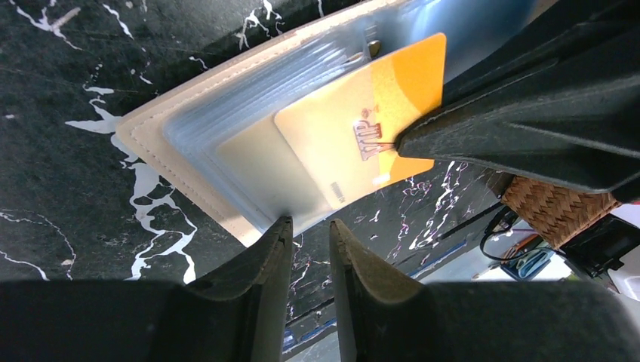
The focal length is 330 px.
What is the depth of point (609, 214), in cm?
45.2
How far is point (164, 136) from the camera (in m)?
0.098
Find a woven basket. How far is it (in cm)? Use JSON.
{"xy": [561, 210], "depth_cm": 31.4}
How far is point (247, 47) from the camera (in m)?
0.097
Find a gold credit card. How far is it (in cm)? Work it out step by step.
Location: (340, 126)
Endpoints: (298, 159), (441, 98)
Span in the image = √((441 - 298)² + (159 - 98)²) = 155 px
Actual span ≈ 5.4 cm
Depth = focal length × actual span / span in the image = 330 × 5.4 / 155 = 11.5 cm
